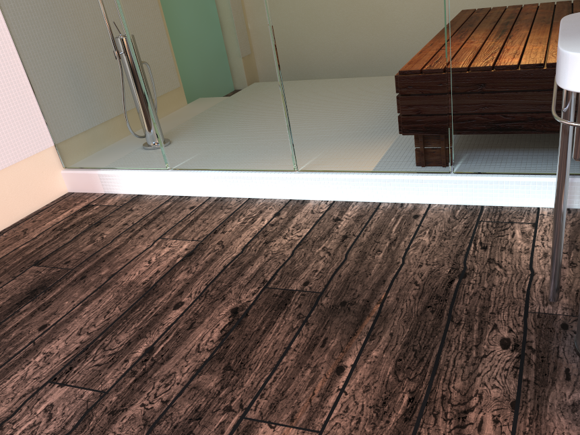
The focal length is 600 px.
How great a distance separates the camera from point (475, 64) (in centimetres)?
218

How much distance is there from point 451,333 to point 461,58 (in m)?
1.06

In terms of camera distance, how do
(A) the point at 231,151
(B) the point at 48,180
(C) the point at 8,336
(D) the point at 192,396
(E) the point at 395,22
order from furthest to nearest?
(B) the point at 48,180, (A) the point at 231,151, (E) the point at 395,22, (C) the point at 8,336, (D) the point at 192,396

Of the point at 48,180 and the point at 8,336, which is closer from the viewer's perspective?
the point at 8,336

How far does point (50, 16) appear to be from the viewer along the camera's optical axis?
2.79 metres

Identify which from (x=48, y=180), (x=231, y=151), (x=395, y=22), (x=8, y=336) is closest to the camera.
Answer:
(x=8, y=336)

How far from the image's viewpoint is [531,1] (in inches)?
79.4

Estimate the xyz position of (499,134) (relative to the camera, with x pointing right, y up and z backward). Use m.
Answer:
(0.80, 0.32, -2.26)

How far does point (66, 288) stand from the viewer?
2.26m

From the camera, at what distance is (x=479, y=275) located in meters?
1.93

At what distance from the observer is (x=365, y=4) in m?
2.23

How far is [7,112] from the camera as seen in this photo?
291 centimetres

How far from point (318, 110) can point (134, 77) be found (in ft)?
2.93

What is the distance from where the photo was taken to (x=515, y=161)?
2.29 m

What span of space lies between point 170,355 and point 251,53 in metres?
1.32

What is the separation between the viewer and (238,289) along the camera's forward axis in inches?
81.8

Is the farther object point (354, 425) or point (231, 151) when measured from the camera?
point (231, 151)

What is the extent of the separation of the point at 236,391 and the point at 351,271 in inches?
25.9

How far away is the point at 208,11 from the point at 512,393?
1870 mm

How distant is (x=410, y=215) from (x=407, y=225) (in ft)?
0.31

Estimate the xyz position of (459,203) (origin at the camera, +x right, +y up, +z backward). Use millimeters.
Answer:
(698, 57, -2436)

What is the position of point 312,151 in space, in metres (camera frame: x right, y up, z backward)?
(0.10, 0.29, -2.61)
